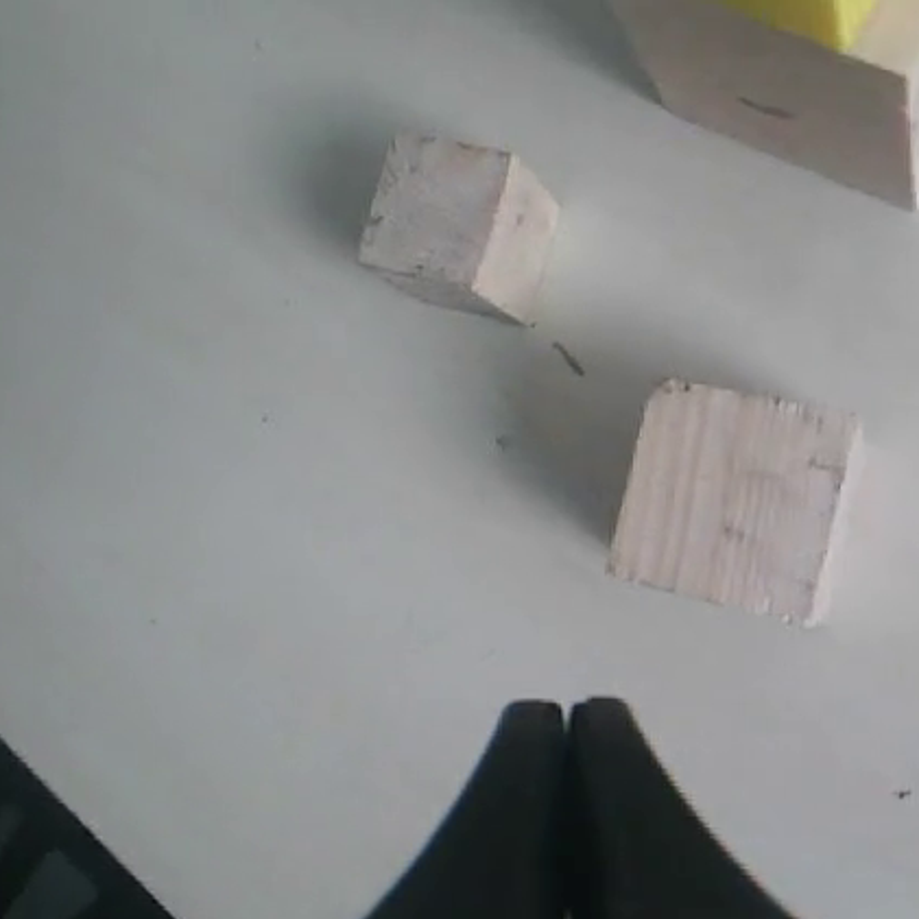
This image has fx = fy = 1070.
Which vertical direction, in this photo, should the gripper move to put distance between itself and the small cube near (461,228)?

Down.

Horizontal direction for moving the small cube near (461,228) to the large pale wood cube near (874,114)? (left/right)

Right.

